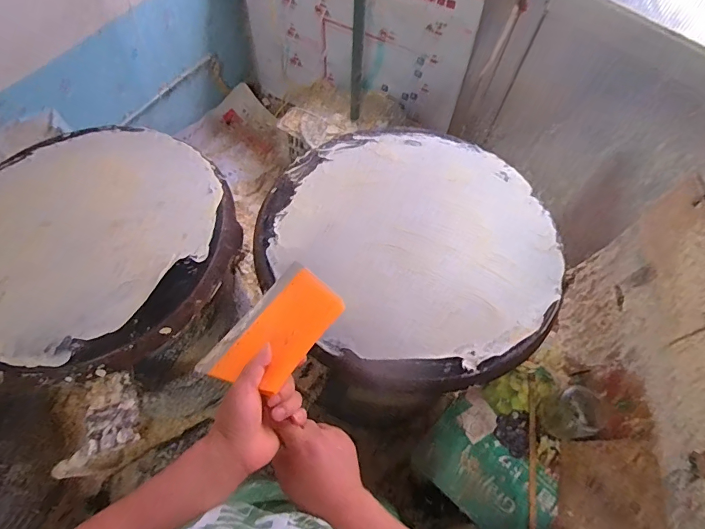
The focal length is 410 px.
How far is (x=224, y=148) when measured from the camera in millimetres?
1956

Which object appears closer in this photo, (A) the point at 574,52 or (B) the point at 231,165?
(A) the point at 574,52

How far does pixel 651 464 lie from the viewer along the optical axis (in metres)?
0.761

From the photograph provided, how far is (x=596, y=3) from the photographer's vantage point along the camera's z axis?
44.70 inches

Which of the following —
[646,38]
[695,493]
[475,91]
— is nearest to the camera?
[695,493]

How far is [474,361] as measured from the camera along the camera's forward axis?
0.763 metres

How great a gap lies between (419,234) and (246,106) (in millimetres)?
1690

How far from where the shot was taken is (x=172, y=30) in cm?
162.7

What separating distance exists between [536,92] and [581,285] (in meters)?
0.710

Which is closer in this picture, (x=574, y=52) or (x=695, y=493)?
(x=695, y=493)

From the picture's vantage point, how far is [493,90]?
1.509 metres

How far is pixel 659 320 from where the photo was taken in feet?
2.705

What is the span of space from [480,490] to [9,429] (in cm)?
117.7

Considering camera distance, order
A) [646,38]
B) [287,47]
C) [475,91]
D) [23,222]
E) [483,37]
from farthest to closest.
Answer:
[287,47]
[475,91]
[483,37]
[646,38]
[23,222]

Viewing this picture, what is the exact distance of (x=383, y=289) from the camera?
0.813 m

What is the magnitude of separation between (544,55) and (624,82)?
0.244m

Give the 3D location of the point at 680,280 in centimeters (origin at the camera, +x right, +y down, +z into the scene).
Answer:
(58.0, 2.8, 79.0)

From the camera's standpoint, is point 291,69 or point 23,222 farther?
point 291,69

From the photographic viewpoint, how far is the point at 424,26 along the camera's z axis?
4.785 feet

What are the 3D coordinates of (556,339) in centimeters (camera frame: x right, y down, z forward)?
(49.2, 18.3, 105.1)

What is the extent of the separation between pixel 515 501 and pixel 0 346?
3.483 feet

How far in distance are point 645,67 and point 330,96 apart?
1.036m

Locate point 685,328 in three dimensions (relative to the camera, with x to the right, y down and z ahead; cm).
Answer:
(56.8, 11.0, 76.2)
